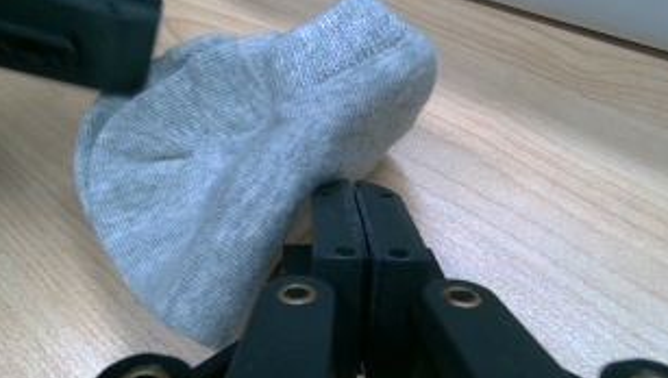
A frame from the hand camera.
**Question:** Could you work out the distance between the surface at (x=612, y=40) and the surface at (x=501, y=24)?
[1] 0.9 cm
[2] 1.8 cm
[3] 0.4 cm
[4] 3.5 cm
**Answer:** 4

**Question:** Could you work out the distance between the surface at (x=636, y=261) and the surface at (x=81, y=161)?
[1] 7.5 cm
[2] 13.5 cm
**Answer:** 2

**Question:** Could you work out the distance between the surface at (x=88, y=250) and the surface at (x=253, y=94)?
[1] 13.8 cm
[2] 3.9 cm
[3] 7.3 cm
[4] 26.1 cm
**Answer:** 3

